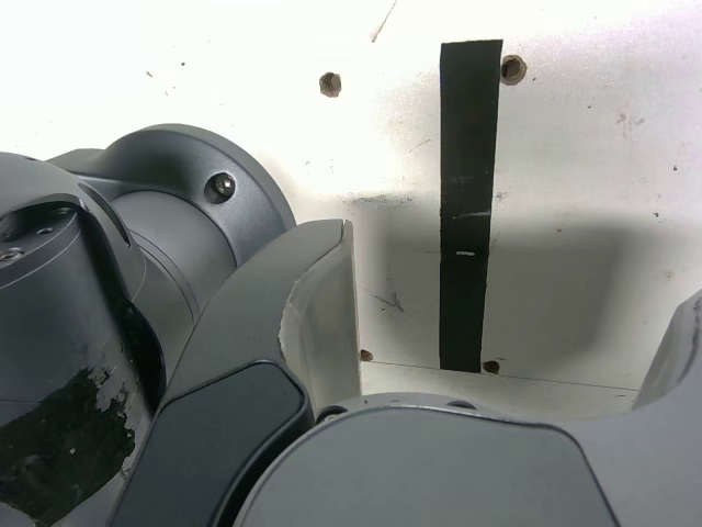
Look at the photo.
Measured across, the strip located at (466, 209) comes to 2.0 centimeters.
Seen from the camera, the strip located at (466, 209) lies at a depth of 17.2 centimeters.
